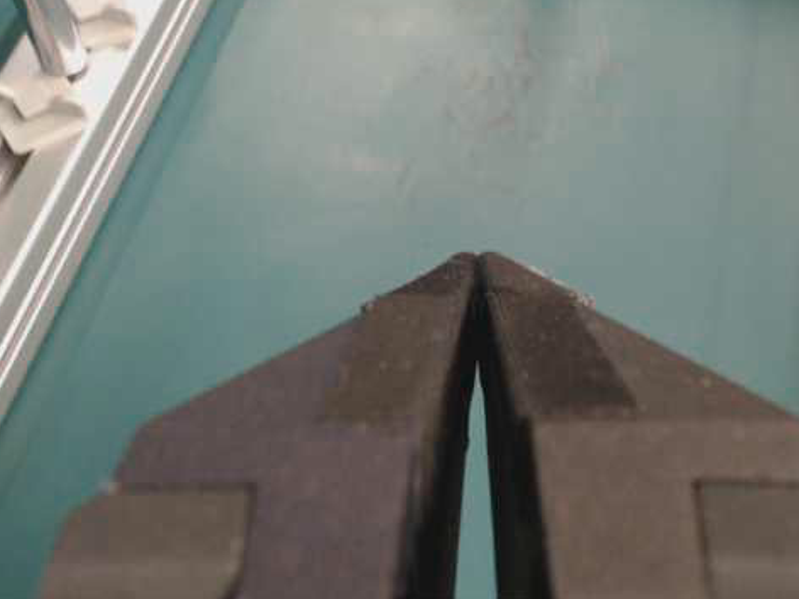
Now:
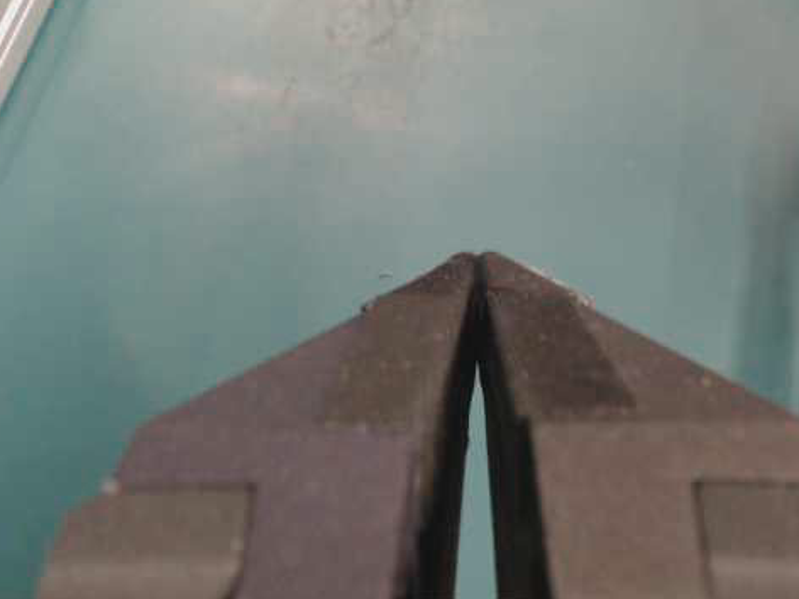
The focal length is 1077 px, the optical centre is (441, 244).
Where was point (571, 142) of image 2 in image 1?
[687, 236]
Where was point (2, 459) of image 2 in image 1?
hidden
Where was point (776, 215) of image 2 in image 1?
out of view
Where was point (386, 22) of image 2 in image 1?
[504, 105]
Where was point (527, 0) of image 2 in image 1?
[644, 89]
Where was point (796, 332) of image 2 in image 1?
out of view
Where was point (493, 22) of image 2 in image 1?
[610, 109]
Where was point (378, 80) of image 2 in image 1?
[495, 163]
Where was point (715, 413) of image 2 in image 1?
on the gripper
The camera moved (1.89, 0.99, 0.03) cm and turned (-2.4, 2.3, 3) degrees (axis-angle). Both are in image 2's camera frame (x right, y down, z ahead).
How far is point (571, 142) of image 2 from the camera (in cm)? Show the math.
In image 1: (687, 236)
Lens distortion: small
With the camera's turn undone = (687, 236) rotated by (2.4, -2.3, -3) degrees = (640, 179)
Disparity in x = 640 − 571 = 69 px
Pixels from centre = 640 − 441 = 199 px
Depth = (focal length × move right − pixels from centre × move ahead) ÷ disparity = (1077 × 1.89 − 199 × 0.03) ÷ 69 = (2035.53 − 5.97) ÷ 69 = 2029.56 ÷ 69 = 29.4 cm
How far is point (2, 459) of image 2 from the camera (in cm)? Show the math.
In image 1: hidden, so can't triangulate
Depth ≈ 24.0 cm
